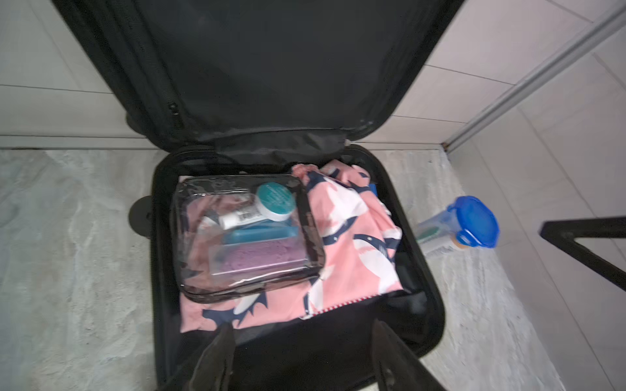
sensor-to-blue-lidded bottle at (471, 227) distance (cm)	35.7
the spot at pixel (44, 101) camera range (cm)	31.4
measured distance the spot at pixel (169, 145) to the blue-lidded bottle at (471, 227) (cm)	48.3
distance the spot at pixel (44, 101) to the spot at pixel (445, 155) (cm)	86.9
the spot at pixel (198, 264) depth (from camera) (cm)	25.0
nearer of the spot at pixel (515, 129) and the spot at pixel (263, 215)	spot at pixel (263, 215)
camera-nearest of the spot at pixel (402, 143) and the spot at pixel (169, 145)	spot at pixel (169, 145)
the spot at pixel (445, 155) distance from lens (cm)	65.5
